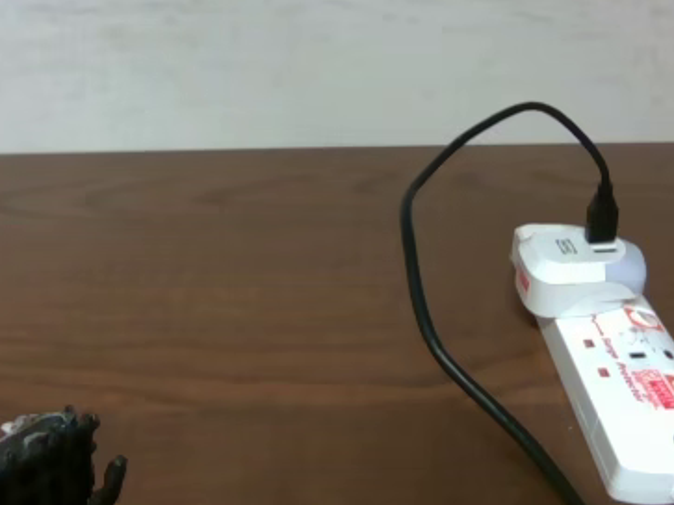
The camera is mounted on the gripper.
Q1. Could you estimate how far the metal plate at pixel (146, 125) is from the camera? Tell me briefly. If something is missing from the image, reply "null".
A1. null

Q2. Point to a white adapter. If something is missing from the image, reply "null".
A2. (576, 258)

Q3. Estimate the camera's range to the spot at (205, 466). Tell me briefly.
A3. The spot at (205, 466) sits about 29.1 centimeters away.

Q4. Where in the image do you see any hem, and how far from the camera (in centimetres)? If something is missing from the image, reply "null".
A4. null

